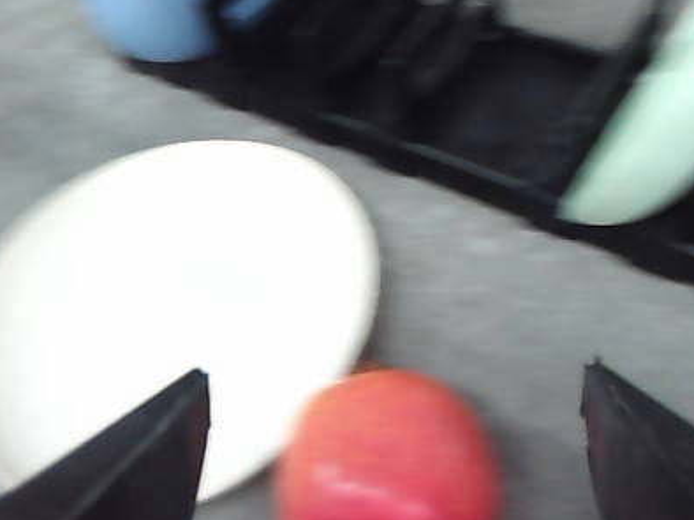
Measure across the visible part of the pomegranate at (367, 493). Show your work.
Real size ≈ 7.7 cm
Edges: (277, 505), (499, 477)
Size in the image = √((499 - 277)² + (505 - 477)²) = 224 px
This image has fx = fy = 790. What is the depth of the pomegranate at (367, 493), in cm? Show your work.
Distance = focal length · real size / size in the image = 790 · 7.7 / 224 = 27.2 cm
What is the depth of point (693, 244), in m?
0.34
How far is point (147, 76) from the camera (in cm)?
51.7
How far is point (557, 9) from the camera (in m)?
0.49
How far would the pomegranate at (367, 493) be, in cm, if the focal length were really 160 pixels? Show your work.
Distance = focal length · real size / size in the image = 160 · 7.7 / 224 = 5.5 cm
